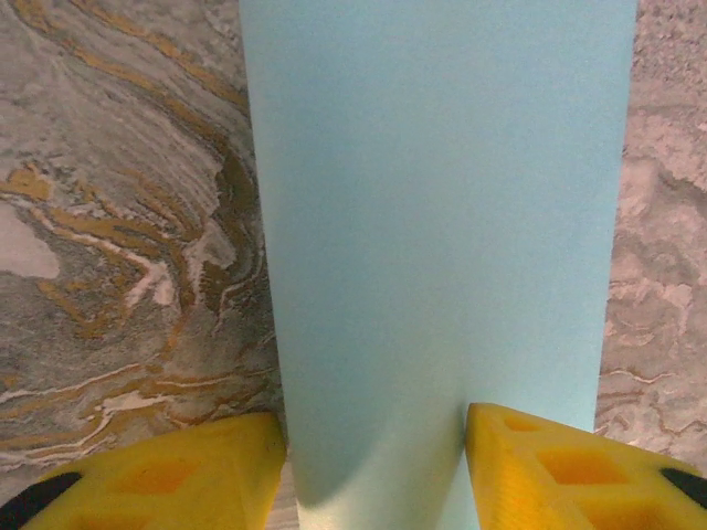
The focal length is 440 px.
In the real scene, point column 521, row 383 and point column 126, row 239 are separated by 9.2 cm, point to point.
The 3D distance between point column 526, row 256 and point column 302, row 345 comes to 5.3 cm.
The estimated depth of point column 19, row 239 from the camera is 6.8 cm.
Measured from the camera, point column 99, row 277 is 7.3 cm away.
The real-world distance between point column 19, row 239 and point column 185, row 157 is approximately 2.9 cm.
